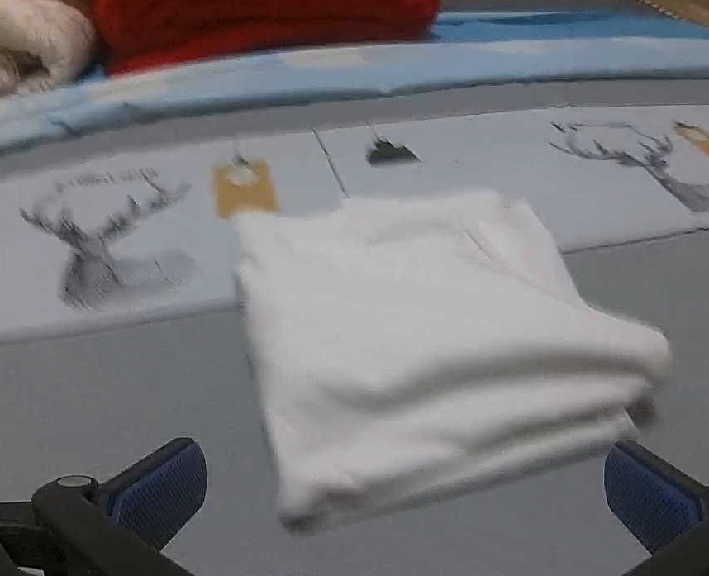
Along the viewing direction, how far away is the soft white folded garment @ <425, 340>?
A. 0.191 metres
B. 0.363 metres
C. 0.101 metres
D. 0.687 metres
B
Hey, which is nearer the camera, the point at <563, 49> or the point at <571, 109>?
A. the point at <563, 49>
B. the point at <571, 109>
B
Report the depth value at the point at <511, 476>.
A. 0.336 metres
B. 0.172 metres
A
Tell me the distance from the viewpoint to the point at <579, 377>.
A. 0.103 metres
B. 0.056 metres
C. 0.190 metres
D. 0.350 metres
D
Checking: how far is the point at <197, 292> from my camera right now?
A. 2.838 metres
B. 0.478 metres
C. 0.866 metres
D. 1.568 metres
B
